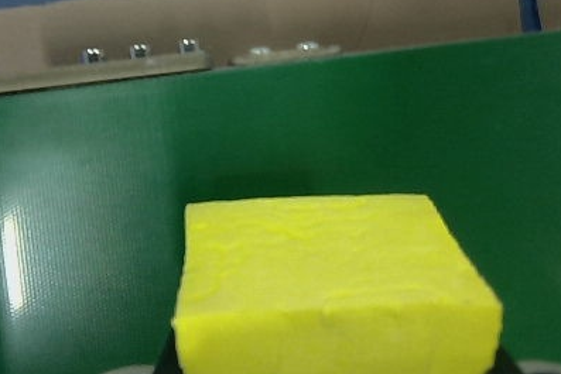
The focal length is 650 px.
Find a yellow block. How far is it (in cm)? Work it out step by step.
Location: (332, 312)
Opposite edges: (175, 313), (500, 313)
Apparent size = 500 - 175 = 325 px
Actual size ≈ 5.9 cm
Distance = focal length × actual size / apparent size = 650 × 5.9 / 325 = 11.8 cm
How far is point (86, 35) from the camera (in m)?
0.26
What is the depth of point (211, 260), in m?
0.14
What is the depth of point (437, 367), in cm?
12.0
